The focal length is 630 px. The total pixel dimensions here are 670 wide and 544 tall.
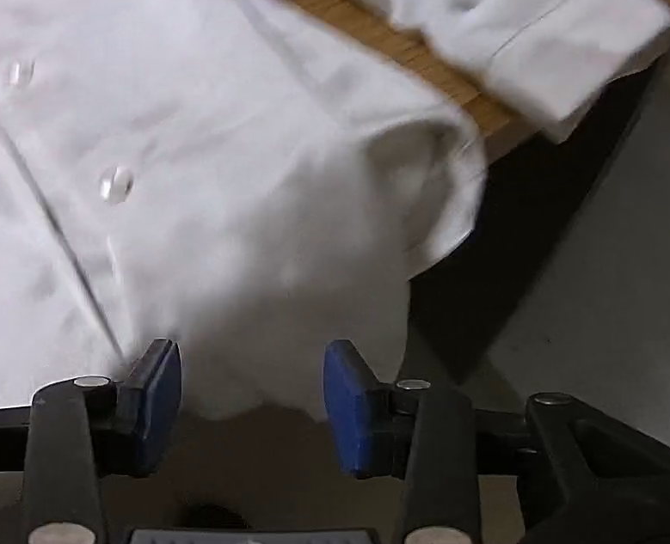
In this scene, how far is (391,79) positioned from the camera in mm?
227

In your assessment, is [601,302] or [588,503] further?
[601,302]

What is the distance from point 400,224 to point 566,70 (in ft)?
0.262

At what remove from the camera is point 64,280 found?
0.651ft

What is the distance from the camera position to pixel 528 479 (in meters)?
0.084

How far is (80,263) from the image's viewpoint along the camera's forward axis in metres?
0.201

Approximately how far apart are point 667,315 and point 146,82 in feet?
1.547

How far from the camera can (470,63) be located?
22.0 cm

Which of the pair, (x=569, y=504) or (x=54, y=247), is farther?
(x=54, y=247)

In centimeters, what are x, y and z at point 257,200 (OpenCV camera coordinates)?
(-2.5, -2.3, 20.6)

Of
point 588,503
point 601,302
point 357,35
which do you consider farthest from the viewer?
point 601,302

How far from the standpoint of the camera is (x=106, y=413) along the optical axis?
3.67 inches

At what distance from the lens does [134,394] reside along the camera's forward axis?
3.85 inches

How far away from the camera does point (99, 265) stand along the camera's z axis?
7.90 inches

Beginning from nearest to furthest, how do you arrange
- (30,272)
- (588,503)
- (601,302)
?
(588,503) → (30,272) → (601,302)

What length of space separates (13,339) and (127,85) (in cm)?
10.9

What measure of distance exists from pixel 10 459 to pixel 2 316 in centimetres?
13.1

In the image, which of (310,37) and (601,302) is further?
(601,302)

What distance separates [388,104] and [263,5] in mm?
76

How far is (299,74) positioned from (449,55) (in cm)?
5.7

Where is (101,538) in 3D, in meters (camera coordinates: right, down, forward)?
(-0.022, 0.027, 0.056)

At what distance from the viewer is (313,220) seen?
20.8 centimetres

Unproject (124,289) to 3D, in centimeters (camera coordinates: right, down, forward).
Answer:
(-6.8, 0.6, 19.7)
